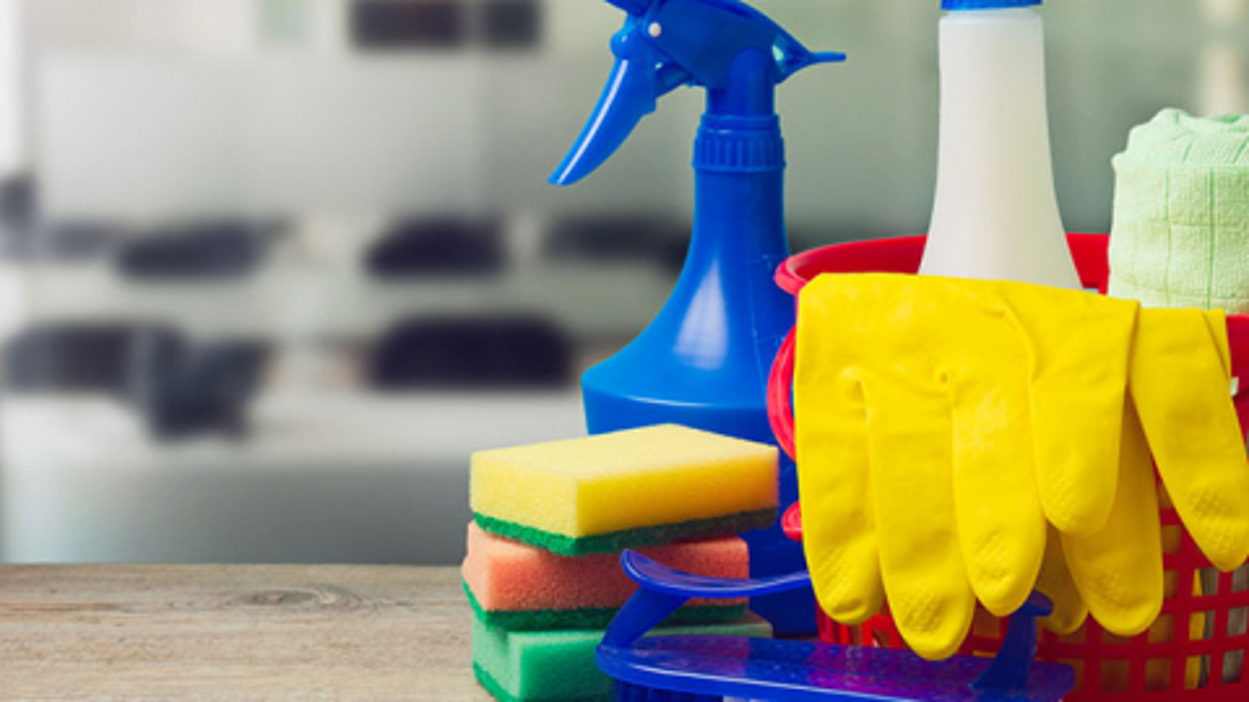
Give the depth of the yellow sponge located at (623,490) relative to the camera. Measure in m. The camera is 0.859 m from the yellow sponge located at (623,490).
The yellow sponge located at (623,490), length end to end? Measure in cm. About 10.0 cm, I think.
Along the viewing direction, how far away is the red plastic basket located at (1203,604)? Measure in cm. The camera is 84.3 cm from the red plastic basket located at (1203,604).
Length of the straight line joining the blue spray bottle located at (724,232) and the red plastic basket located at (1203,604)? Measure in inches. approx 9.1 in
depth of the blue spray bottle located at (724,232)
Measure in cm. Depth: 97.8 cm.
